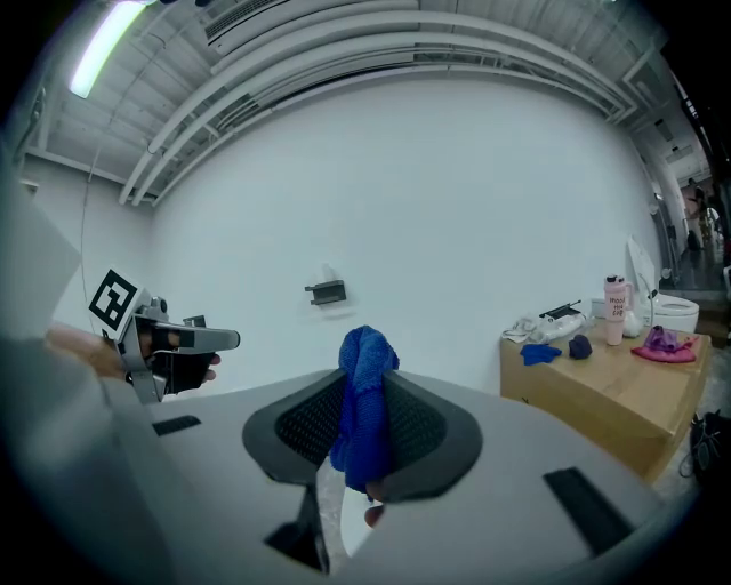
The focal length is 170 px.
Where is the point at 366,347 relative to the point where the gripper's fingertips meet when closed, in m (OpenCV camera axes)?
(0.006, -0.015, 0.003)

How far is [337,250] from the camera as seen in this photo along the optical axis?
32.29 inches

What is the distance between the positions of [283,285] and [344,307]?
355mm

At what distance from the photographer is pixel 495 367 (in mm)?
721

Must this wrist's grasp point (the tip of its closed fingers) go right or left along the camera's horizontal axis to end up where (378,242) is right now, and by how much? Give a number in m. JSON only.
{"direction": "right", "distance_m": 0.058}

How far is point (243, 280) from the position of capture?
91.1 cm

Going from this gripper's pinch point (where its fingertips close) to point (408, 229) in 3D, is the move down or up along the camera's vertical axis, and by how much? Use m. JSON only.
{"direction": "up", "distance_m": 0.340}

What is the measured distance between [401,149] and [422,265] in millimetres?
647

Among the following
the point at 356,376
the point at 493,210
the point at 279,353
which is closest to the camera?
the point at 356,376

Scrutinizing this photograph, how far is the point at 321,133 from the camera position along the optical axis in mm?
830

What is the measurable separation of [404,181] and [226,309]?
1303 millimetres

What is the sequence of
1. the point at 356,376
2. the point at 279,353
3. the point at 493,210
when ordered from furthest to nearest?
the point at 279,353 > the point at 493,210 > the point at 356,376

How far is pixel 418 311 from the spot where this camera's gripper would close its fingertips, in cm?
71.2

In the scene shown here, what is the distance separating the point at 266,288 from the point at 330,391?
3.177 feet

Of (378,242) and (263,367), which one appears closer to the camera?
(378,242)

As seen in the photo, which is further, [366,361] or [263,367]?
[263,367]

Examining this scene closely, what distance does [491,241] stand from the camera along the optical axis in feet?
2.345

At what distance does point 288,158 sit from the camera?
33.91 inches

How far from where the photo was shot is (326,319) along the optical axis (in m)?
0.837

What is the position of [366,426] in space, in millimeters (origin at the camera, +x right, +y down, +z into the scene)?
(-1, 76, 82)

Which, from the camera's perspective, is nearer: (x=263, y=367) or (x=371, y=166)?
(x=371, y=166)

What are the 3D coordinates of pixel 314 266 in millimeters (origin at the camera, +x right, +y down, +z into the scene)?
(-265, -118, 838)

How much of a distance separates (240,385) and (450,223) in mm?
1618

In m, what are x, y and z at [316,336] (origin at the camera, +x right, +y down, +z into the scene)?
(-0.259, 0.236, 0.845)

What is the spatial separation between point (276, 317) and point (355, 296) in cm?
46.0

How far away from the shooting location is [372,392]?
90 mm

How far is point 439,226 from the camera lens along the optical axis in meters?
0.751
